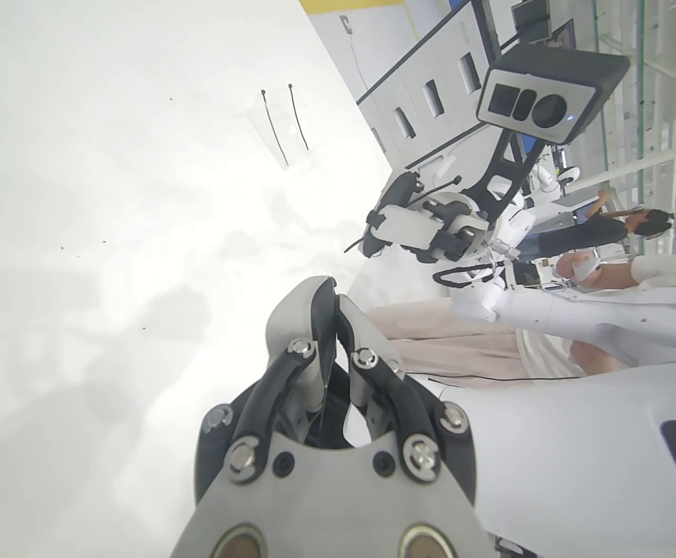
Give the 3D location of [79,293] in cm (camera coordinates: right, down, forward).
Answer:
(-22.7, -0.2, 20.7)

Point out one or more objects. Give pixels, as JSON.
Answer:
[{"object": "thin black zip tie", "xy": [453, 182]}]

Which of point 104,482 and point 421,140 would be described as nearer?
point 104,482

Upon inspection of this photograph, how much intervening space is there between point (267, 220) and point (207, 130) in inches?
5.20

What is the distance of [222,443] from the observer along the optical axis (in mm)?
68

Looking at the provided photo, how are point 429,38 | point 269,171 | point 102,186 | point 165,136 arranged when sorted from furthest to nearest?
point 429,38, point 269,171, point 165,136, point 102,186

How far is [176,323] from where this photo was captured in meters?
0.255

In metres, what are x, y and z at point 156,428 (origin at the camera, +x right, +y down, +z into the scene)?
(-0.174, 0.130, 0.229)

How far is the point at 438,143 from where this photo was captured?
1002 mm

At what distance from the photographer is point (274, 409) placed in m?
0.073

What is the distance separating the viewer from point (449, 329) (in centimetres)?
85.1

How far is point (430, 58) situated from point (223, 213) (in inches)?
41.18

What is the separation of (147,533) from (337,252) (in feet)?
1.388

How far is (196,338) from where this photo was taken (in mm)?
266

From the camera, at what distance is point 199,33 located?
321mm

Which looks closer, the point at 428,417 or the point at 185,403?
the point at 428,417

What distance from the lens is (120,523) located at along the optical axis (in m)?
0.199

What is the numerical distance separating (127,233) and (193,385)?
0.170 metres
